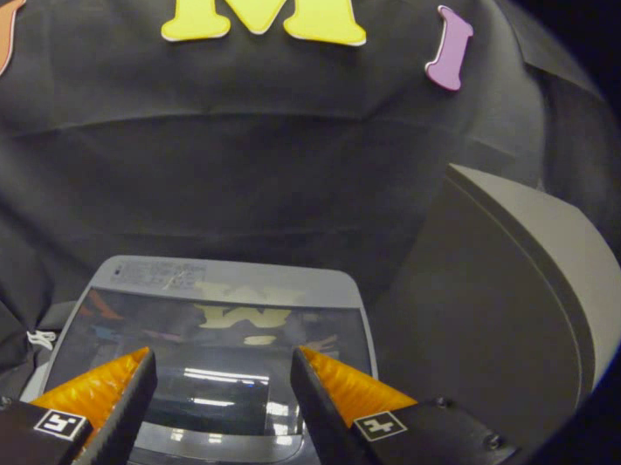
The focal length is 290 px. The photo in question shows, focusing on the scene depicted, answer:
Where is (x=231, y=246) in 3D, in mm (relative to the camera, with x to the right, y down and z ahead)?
(-199, 40, 708)

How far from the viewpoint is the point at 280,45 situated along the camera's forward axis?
40.5 cm

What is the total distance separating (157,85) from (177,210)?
1.079 ft

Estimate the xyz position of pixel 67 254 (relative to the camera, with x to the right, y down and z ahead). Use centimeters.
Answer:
(-67.3, 6.1, 59.1)

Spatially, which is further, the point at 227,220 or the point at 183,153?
the point at 227,220

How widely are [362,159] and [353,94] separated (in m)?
0.173

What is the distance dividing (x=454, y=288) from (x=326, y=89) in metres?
0.448

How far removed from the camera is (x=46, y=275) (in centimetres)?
61.5

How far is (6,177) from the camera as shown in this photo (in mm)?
373

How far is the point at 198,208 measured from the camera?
1.990 ft

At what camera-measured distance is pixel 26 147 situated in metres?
0.361

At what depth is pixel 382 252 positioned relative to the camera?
858 mm

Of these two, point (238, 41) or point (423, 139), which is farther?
point (423, 139)

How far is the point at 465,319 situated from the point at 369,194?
49.9 cm

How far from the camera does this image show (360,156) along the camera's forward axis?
628 mm

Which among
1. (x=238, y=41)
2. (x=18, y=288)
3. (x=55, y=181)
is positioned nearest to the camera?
(x=238, y=41)

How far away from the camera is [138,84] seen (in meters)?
0.380
